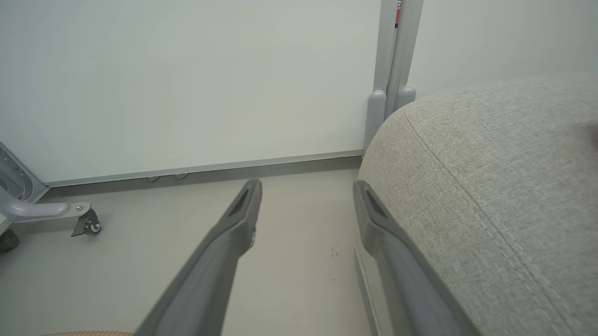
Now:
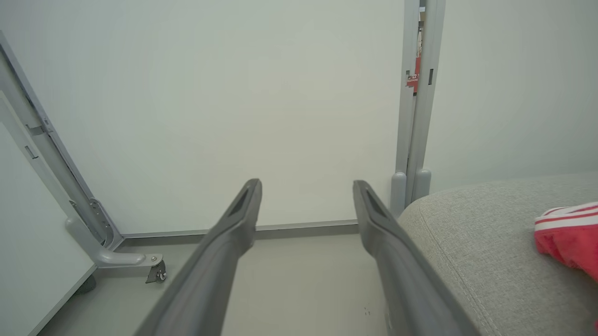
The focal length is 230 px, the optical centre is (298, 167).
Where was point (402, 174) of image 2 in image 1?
[382, 93]
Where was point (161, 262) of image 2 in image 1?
[90, 211]
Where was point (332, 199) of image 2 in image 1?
[296, 128]
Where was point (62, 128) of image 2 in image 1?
out of view
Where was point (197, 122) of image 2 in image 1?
[97, 18]
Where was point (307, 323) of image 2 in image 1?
[264, 269]
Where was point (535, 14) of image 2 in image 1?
out of view
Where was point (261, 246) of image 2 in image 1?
[215, 189]
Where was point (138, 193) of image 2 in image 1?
[46, 129]
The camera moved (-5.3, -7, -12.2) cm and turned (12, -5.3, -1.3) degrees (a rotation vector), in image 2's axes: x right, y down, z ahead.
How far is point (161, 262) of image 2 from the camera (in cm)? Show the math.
Same point in image 1: (90, 211)
Lens distortion: too large to triangulate
Depth by eye ≈ 68.4 cm
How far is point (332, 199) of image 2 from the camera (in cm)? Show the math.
Same point in image 1: (296, 128)
Lens distortion: small
Corrected for the turn = (296, 128) rotated by (-12, 5.3, 1.3) degrees = (318, 177)
Parallax in y = 177 − 199 = -22 px
Pixels from centre = 177 − 167 = 10 px
Depth = (focal length × move down − pixels from centre × move ahead) / parallax = (230 × (-7) − 10 × (-12.2)) / (-22) = (-1610 − (-122)) / (-22) = -1488 / (-22) = 67.6 cm
